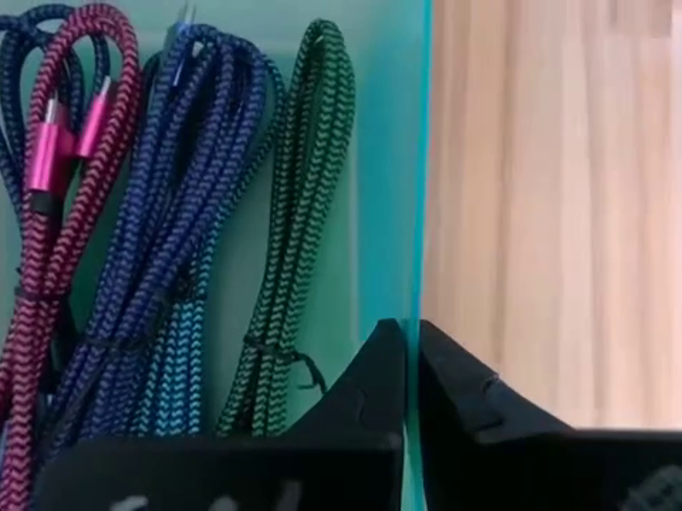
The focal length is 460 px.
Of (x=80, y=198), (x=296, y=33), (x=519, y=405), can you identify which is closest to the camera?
(x=519, y=405)

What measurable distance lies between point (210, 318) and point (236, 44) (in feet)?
0.261

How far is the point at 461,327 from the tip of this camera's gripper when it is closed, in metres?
0.047

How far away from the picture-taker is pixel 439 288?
5.84 inches

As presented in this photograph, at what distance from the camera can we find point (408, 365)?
87 millimetres

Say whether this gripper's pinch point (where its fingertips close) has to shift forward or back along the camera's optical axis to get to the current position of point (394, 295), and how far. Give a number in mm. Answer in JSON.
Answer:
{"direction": "forward", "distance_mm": 37}

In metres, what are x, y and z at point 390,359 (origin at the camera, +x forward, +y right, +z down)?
(0.081, 0.009, 0.019)

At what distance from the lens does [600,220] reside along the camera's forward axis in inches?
6.10

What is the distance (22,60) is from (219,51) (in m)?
0.056

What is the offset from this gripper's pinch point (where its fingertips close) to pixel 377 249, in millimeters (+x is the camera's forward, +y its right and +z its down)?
(37, -5, -21)

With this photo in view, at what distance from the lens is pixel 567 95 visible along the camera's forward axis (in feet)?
0.508

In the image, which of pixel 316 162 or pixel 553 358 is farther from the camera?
pixel 553 358

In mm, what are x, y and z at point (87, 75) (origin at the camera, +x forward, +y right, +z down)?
(139, -75, -53)

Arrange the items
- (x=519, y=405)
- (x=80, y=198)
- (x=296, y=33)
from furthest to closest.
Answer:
(x=296, y=33) → (x=80, y=198) → (x=519, y=405)

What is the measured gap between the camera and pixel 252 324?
0.130 meters

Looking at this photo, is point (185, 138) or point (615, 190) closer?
point (185, 138)

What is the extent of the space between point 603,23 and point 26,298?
0.199 meters

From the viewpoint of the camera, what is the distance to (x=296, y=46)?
146mm

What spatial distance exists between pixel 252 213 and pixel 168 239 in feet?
0.089

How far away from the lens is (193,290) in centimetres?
12.7

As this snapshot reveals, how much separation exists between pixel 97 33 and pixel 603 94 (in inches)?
6.34

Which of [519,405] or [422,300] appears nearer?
[519,405]

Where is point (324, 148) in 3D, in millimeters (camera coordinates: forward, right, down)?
(130, -4, -30)

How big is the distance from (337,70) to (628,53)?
0.110 m

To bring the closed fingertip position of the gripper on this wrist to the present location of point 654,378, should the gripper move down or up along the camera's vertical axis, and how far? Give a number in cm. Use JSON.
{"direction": "down", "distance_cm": 2.5}

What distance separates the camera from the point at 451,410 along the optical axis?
68mm

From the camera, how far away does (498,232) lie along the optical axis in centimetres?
15.1
